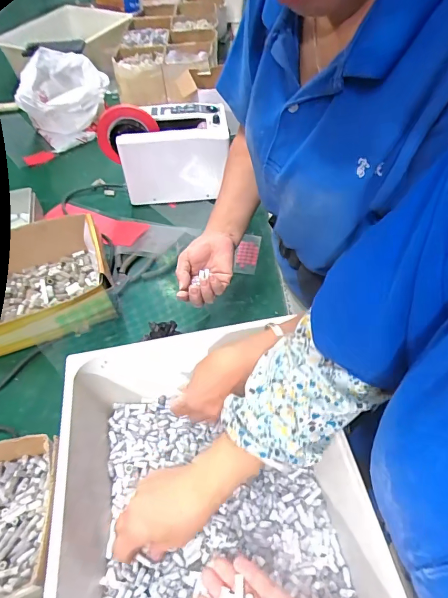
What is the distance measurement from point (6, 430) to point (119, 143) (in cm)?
51.8

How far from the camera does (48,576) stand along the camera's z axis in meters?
0.328

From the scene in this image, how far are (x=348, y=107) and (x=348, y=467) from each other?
1.086ft

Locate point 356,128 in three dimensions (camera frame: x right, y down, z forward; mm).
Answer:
(118, -152, 347)

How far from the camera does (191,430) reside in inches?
19.86

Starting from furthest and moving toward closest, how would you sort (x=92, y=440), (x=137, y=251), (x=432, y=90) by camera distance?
(x=137, y=251) > (x=92, y=440) > (x=432, y=90)

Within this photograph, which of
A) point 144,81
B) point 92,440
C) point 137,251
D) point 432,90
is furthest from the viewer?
point 144,81

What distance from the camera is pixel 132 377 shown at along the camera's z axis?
0.498 metres

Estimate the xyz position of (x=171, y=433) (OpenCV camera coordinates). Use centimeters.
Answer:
(-6.8, 17.3, 50.4)

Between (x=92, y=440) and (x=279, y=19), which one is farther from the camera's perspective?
(x=92, y=440)

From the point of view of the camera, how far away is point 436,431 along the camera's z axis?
0.194 metres

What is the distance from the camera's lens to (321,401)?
1.068 ft

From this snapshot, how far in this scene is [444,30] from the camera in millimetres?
277

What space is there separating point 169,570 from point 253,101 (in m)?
0.527

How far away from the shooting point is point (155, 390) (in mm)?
523

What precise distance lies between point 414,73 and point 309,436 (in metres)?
0.304

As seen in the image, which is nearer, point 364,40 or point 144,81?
point 364,40

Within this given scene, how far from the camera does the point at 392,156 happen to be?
0.338 m

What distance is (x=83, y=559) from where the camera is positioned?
405 millimetres

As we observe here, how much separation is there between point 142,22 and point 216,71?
0.472m

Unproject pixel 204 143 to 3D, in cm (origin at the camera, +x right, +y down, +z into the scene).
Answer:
(-3.6, -29.1, 73.2)

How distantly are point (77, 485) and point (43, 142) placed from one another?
3.077ft

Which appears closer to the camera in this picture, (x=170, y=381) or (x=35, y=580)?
(x=35, y=580)
